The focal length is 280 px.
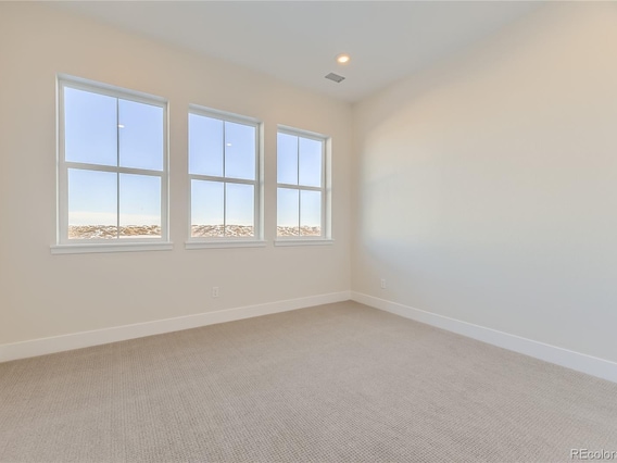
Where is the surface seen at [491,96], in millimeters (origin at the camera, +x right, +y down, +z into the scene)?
(1756, -1307, 2797)

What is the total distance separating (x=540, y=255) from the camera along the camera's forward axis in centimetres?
251

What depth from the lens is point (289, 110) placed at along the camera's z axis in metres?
3.64

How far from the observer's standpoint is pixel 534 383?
2.09 m

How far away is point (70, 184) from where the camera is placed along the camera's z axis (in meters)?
2.40

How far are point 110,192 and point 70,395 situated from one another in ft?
5.59

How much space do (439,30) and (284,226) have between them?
264 centimetres

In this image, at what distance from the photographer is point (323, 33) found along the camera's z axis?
2692mm

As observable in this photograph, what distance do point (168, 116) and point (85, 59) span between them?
30.7 inches

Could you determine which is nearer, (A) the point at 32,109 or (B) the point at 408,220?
(A) the point at 32,109

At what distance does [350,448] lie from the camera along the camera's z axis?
140 cm

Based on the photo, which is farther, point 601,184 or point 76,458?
point 601,184

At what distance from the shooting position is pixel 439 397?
1.86 meters

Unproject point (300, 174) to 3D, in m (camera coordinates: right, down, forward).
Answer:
(-0.13, -0.80, 3.91)

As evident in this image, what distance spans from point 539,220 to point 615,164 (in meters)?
0.58

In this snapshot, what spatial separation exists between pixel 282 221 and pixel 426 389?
2.46 m

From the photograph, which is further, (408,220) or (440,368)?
(408,220)

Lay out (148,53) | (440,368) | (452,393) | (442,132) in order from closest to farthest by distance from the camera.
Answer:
(452,393) → (440,368) → (148,53) → (442,132)

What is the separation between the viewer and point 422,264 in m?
3.39

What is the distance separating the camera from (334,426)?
1.54 meters

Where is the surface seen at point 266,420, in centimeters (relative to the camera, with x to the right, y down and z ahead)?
(-24, 107, 157)

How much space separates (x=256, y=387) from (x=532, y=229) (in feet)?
8.65

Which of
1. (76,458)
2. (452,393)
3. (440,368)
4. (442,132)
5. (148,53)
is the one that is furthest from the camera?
(442,132)
